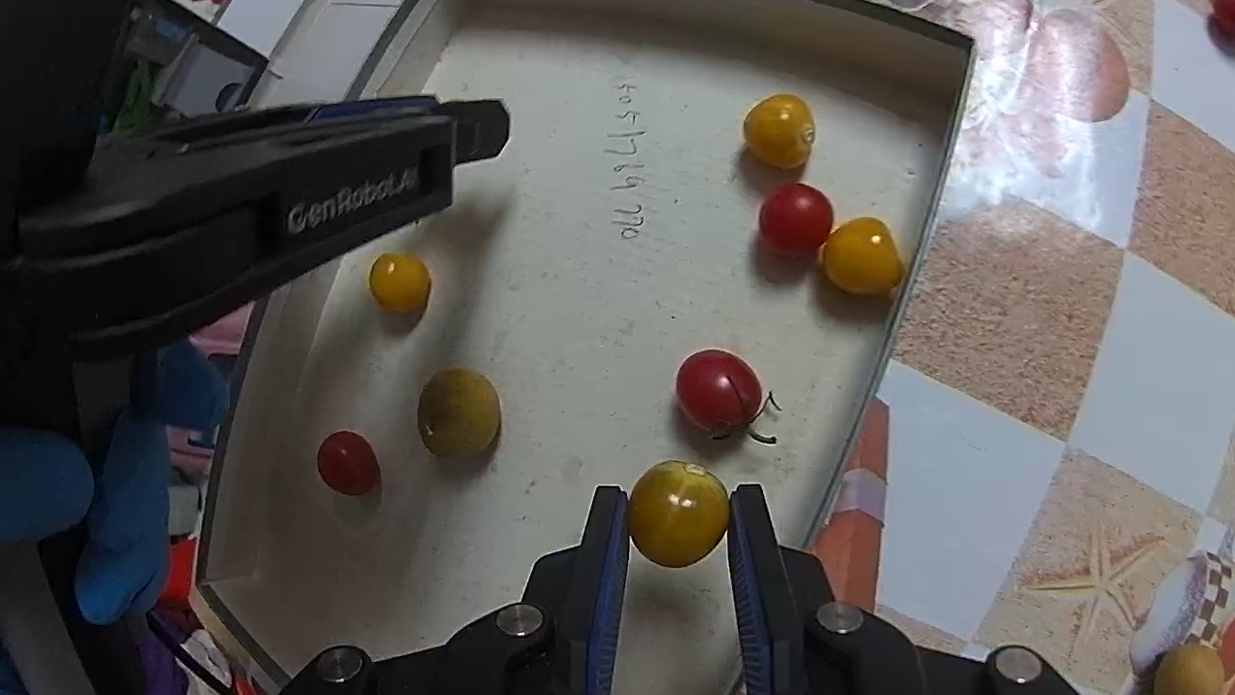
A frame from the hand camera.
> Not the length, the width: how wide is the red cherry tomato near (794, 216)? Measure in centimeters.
approx. 2.1 centimeters
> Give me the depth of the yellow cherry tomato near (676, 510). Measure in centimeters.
approx. 11.4 centimeters
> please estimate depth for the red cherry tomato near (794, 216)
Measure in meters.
approx. 0.157 meters
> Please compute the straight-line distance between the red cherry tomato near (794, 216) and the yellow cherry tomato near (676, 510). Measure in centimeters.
approx. 8.7 centimeters
